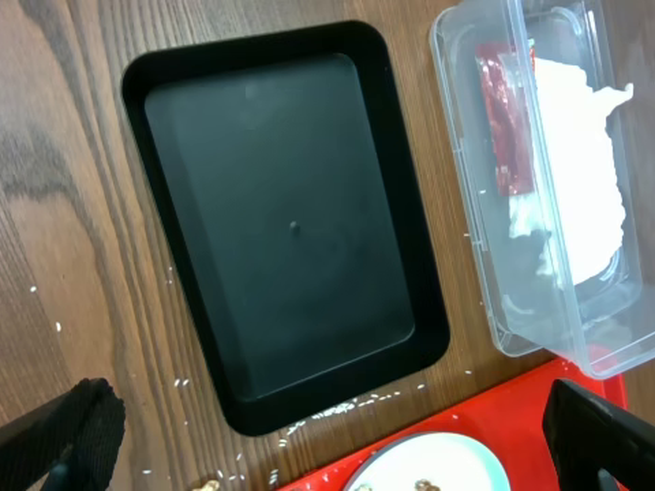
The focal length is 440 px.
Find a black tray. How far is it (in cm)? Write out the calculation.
Position in the image: (265, 115)
Edges: (243, 38), (355, 394)
Span in pixels = sqrt((355 - 243)**2 + (394 - 38)**2) = 373 px
Real span ~ 28.6 cm
Depth = focal length * real span / span in pixels = 440 * 28.6 / 373 = 33.7 cm
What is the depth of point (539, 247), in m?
0.415
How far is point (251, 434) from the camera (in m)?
0.339
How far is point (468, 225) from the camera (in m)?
0.405
